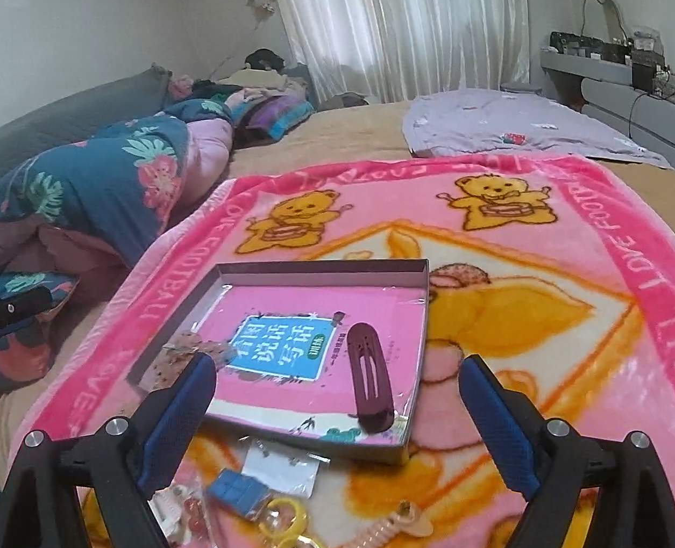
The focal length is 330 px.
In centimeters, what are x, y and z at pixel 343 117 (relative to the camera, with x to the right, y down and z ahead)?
(2.6, -69.0, 134.6)

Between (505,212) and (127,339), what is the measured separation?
2.071 feet

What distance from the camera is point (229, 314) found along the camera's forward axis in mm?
424

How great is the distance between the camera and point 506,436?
74 millimetres

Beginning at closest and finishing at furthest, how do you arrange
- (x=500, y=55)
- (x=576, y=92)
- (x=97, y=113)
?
(x=97, y=113), (x=576, y=92), (x=500, y=55)

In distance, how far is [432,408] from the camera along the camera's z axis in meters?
0.262

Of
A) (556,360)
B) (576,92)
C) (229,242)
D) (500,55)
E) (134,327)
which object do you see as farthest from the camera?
(500,55)

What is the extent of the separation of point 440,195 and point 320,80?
7.727 ft

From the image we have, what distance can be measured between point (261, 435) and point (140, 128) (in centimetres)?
83.6

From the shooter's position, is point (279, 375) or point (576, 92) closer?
point (279, 375)

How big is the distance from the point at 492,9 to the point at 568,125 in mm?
1942

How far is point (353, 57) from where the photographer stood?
2.259 metres

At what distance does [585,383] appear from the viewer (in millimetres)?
227

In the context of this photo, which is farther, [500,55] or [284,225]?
[500,55]

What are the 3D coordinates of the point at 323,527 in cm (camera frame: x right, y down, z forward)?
(-1.0, 18.7, 18.9)

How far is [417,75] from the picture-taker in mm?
2226

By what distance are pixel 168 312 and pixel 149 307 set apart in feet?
0.191

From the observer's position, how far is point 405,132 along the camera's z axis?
37.50 inches

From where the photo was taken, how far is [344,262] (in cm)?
40.5

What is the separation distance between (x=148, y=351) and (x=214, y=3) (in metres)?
3.059

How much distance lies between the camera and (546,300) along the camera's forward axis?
318 millimetres

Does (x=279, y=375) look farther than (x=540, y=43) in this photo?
No

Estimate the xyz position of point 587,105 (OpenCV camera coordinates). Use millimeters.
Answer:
(1682, -1127, 1523)
